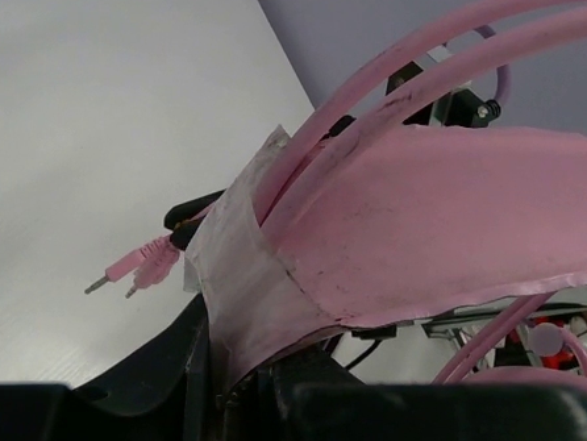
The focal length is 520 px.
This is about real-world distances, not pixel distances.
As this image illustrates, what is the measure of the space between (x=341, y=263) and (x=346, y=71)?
0.738 meters

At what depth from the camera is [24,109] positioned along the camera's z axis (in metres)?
0.415

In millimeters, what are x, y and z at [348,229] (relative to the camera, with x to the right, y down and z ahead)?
(10, 2, 94)

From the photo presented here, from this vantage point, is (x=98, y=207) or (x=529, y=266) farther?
(x=98, y=207)

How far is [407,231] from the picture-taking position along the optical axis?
0.302 ft

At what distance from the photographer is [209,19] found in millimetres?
656

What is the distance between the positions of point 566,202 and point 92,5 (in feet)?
1.719

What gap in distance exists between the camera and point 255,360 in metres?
0.091

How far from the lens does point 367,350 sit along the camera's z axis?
746 mm

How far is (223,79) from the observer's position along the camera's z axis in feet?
2.124

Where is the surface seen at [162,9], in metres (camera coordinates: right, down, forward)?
(-0.150, -0.241, 0.588)

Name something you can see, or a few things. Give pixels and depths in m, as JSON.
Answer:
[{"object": "headband", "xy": [453, 233], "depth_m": 0.091}]

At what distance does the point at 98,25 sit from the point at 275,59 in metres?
0.311

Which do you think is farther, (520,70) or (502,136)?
(520,70)

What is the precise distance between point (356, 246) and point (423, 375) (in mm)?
847

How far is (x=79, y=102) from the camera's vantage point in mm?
463

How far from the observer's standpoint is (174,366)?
0.262 feet

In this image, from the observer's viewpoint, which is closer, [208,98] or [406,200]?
[406,200]
